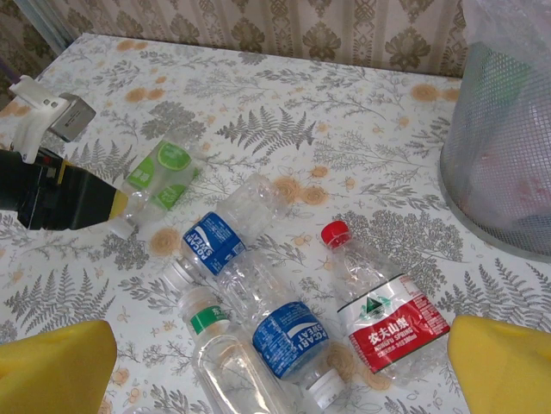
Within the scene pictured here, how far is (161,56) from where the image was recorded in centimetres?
67.2

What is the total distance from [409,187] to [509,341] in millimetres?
380

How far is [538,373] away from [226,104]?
1.832 ft

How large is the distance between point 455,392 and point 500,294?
112 millimetres

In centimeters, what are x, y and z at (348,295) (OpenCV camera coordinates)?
(7.4, 9.3, 35.3)

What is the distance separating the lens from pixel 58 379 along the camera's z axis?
0.071m

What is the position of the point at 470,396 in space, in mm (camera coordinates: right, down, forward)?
(49, 49, 85)

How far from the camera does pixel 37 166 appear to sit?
298mm

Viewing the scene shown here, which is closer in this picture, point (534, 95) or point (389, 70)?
point (534, 95)

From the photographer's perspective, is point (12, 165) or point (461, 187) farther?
point (461, 187)

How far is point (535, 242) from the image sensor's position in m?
0.332

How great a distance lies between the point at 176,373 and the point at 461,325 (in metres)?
0.347

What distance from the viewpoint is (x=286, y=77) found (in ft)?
1.897

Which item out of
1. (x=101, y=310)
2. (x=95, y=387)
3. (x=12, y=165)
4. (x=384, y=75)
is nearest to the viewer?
(x=95, y=387)

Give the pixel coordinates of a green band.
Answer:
(208,320)

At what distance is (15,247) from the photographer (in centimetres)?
48.3

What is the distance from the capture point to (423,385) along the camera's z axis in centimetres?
31.8

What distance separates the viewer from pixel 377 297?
325 mm
